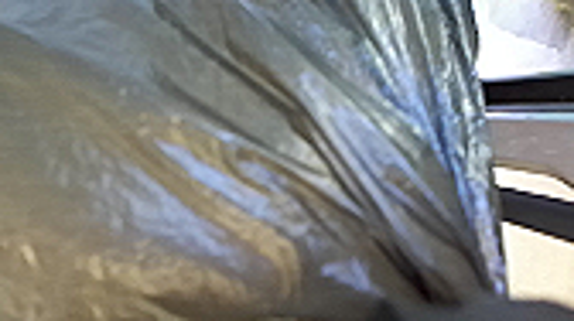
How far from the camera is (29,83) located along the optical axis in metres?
0.10

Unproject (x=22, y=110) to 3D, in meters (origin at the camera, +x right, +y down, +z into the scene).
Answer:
(-0.085, -0.016, 0.099)

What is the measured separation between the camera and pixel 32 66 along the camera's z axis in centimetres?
10.3

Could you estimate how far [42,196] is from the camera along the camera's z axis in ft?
0.31

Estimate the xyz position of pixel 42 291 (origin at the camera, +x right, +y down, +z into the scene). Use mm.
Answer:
(-72, 39, 91)

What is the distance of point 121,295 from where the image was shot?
9.5cm

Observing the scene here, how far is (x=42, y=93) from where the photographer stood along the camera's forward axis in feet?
0.33

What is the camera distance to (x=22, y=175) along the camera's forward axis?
0.311 ft

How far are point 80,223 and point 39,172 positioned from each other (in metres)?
0.02

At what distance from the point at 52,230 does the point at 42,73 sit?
52 mm

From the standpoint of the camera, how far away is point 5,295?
9.0cm

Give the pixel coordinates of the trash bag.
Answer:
(257,179)

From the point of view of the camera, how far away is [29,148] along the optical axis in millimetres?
97

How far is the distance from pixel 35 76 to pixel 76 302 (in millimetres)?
74
